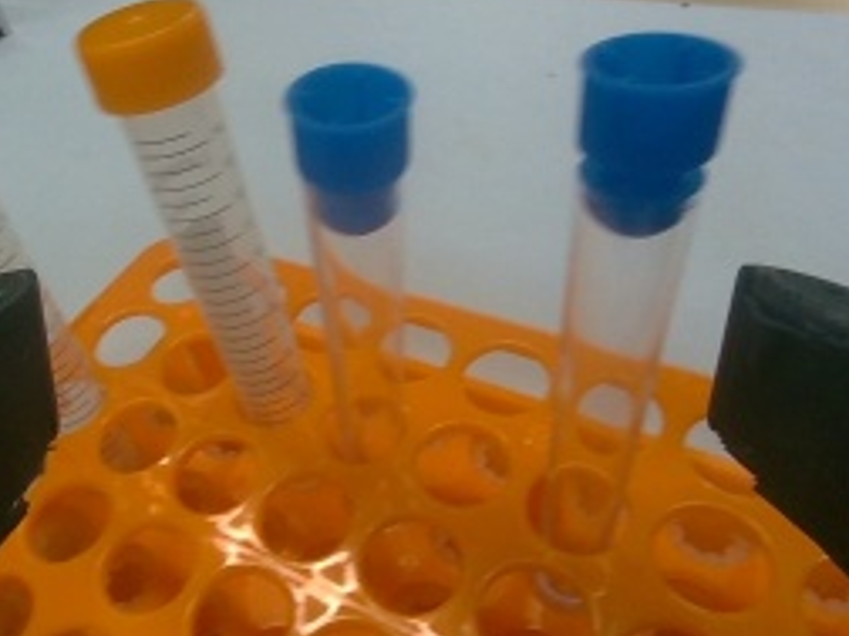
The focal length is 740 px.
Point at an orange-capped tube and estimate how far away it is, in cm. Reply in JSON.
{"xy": [149, 55], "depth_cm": 10.8}
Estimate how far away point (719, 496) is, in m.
0.127
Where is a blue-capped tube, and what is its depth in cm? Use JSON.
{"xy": [658, 79], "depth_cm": 8.1}
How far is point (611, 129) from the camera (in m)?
0.081
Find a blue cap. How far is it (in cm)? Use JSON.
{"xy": [348, 102], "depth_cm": 9.8}
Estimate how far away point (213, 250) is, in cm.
13.3
